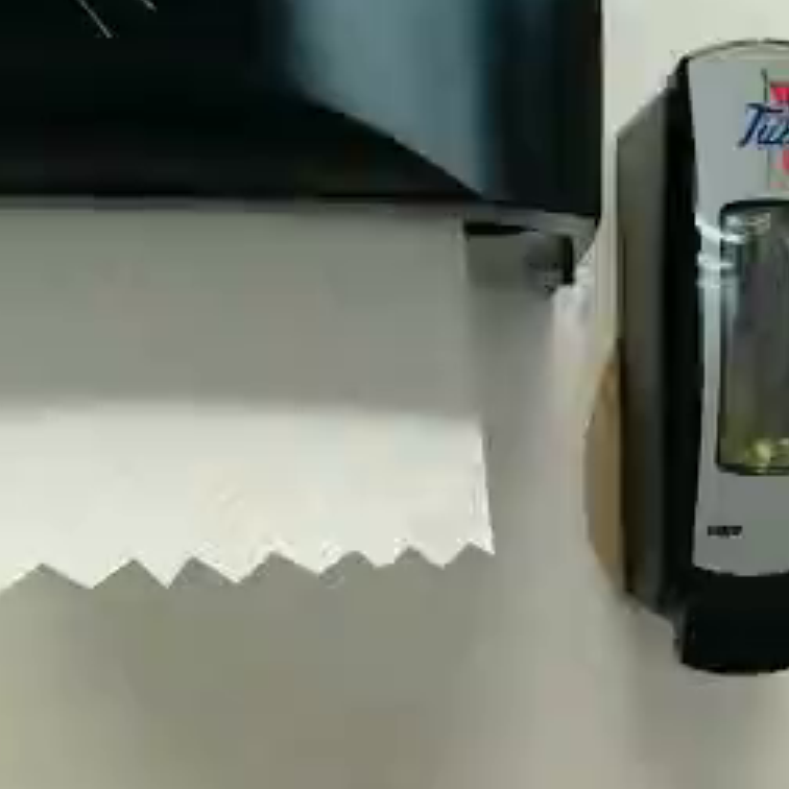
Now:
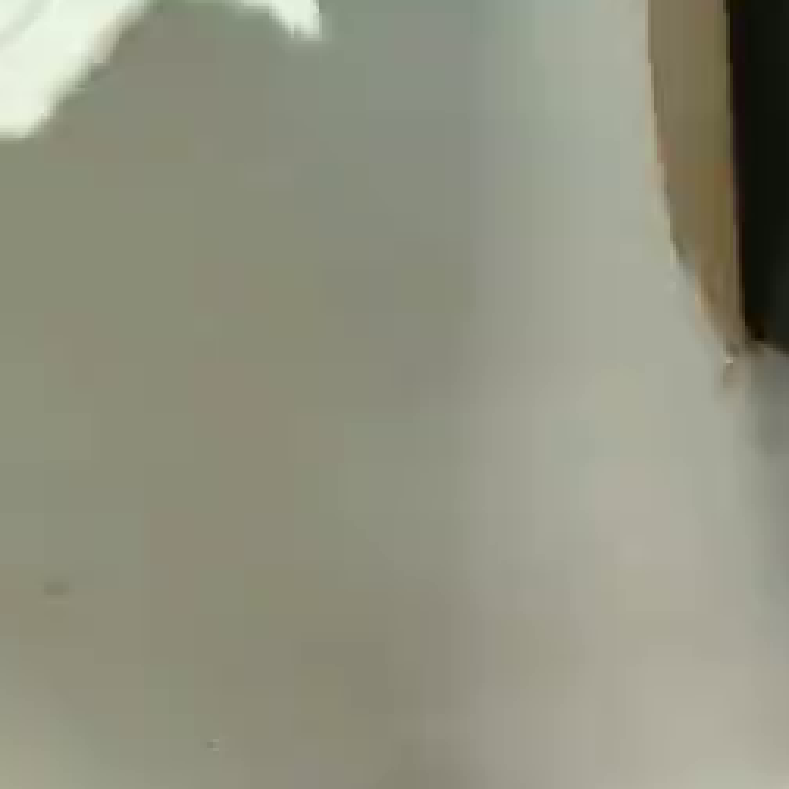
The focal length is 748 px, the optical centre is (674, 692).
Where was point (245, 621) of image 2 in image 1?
[327, 718]
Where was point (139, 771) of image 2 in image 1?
out of view
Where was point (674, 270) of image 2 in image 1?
[589, 561]
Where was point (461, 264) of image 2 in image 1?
[484, 550]
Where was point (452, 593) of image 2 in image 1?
[448, 714]
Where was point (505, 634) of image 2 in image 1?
[475, 742]
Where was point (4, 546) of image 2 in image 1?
[211, 661]
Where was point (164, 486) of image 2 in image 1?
[307, 639]
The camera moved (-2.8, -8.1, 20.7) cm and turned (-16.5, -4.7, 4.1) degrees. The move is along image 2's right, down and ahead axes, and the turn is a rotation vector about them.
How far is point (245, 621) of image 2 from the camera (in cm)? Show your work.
Match in image 1: (327, 718)
Lens distortion: small
Without the rotation = (327, 718) rotated by (16.5, 4.7, -4.1) degrees = (386, 524)
Parallax in x = 386 - 245 = 141 px
Pixels from centre = 386 - 674 = -288 px
Depth = (focal length * move right - pixels from centre * move ahead) / parallax = (748 * (-2.8) - (-288) * 20.7) / 141 = (-2094.4 - (-5961.6)) / 141 = 3867.2 / 141 = 27.4 cm
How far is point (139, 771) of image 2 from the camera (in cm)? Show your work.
Match in image 1: out of view, so can't triangulate
Depth ~ 30.1 cm
